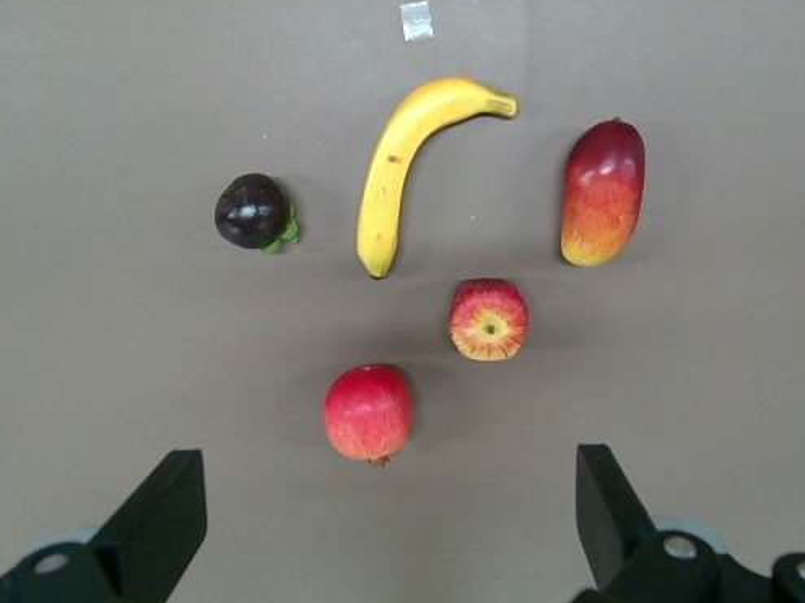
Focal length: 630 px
In the gripper's camera frame, the direction toward the fruit @ (604, 176) is up.
The move that takes the tool tip to the banana, in its own frame, is 0.02 m right, 0.13 m up and 0.35 m forward.
Seen from the wrist camera, the fruit @ (604, 176) is offset from the fingertips by 0.14 m right.
Moving straight along its axis, the tool tip reaches the level of the fruit @ (604, 176) after 0.33 m.
